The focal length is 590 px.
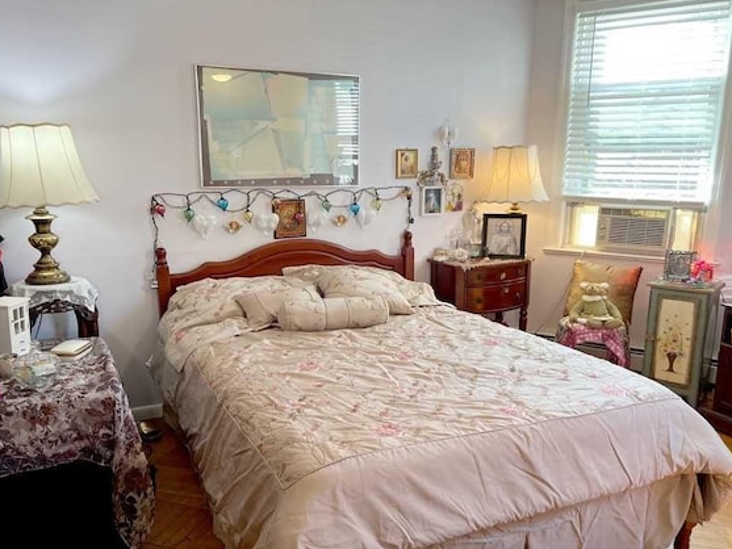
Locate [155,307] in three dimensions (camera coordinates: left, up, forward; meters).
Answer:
(1.15, -0.18, 3.21)

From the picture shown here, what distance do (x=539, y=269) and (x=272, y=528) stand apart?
327 cm

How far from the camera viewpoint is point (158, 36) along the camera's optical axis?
299 centimetres

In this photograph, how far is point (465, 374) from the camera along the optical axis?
2.23 meters

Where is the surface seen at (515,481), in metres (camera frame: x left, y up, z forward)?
(-0.43, -0.60, 1.70)

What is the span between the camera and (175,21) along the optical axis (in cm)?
301

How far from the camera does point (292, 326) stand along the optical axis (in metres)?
2.79

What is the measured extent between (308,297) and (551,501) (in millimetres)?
1592

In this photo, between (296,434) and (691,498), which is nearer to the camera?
(296,434)

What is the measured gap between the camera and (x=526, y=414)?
6.10 ft

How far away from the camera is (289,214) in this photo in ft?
11.4

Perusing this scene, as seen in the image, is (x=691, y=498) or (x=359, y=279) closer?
(x=691, y=498)

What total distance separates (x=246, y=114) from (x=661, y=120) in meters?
2.61

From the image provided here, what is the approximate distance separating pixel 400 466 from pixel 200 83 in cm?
236

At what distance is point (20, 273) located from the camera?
2.85 m

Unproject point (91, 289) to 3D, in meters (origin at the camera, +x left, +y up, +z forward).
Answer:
(1.28, -0.07, 2.74)

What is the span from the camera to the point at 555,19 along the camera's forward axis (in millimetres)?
4046

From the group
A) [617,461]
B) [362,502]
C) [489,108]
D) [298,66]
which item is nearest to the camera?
[362,502]

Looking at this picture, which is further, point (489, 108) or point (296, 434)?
point (489, 108)

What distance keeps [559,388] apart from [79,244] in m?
2.36

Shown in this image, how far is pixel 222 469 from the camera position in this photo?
1966 millimetres

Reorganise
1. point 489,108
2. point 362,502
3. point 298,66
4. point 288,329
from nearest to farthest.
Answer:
point 362,502, point 288,329, point 298,66, point 489,108

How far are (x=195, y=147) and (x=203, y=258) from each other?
0.60 metres
